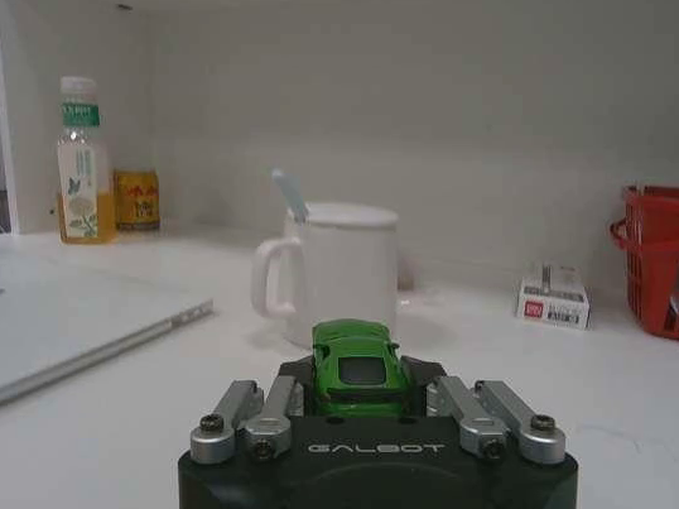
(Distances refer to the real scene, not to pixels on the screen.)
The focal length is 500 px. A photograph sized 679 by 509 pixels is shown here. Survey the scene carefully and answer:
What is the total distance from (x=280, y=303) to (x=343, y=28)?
0.446 m

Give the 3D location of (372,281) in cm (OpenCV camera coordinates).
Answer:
(2.3, 1.9, 34.8)

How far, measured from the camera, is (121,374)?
30.3 cm

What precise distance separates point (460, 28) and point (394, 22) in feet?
0.278

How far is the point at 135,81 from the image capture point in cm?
79.2

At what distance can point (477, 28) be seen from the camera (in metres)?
0.585

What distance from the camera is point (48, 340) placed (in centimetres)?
32.0

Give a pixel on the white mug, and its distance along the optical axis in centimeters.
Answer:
[331,268], 33.9 centimeters

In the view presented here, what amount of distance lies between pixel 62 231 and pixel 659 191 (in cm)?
69.5

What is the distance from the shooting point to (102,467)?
0.218m

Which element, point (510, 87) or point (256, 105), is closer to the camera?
point (510, 87)

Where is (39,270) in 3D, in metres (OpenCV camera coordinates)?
(-0.290, 0.016, 0.472)

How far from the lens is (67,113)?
600 millimetres

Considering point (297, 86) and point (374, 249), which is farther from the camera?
point (297, 86)

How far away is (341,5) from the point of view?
652 millimetres

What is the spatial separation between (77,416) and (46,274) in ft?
0.846

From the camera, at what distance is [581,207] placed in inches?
22.50

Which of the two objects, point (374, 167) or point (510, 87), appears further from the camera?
point (374, 167)

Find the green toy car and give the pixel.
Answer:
(354, 365)
